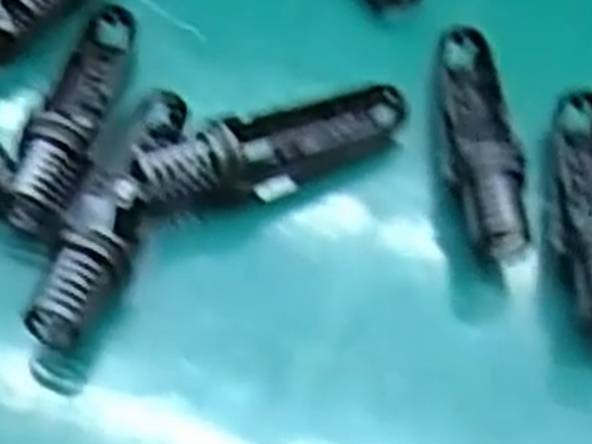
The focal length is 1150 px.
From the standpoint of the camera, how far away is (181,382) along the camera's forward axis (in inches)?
16.66

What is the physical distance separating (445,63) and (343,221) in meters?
0.097

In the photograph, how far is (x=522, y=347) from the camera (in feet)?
1.476

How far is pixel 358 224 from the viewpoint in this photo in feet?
1.554

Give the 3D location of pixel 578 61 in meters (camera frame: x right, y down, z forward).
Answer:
(0.132, -0.075, 0.551)

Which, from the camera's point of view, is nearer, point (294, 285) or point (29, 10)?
point (294, 285)

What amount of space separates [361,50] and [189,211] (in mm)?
128

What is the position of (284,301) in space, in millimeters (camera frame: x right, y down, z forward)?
(-4, 30, 445)

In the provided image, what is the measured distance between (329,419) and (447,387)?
0.047 metres

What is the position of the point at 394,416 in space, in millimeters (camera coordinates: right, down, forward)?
(35, 70, 415)

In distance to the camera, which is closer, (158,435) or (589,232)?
(158,435)

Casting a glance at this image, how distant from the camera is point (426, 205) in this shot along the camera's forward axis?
498mm

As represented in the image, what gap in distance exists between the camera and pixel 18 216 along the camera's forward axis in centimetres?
43.6

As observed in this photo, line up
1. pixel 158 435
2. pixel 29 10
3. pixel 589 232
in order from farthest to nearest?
pixel 29 10, pixel 589 232, pixel 158 435

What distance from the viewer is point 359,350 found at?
432mm

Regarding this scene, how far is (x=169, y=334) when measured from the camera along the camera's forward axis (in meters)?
0.437

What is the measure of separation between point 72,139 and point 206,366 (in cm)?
10.6

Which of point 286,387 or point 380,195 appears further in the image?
point 380,195

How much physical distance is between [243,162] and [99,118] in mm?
65

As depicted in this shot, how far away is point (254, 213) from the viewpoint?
1.567ft

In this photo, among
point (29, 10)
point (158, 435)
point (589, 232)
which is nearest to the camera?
point (158, 435)

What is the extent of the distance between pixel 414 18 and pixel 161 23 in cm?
12.0

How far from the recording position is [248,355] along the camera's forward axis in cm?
43.0
